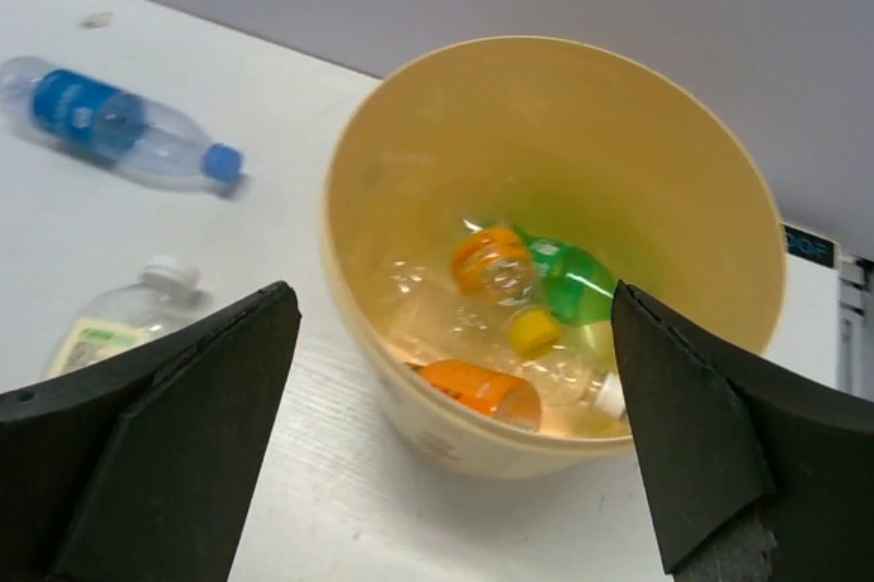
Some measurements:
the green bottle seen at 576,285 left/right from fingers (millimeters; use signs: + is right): 80
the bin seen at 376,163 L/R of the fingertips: left
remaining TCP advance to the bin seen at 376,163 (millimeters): 167
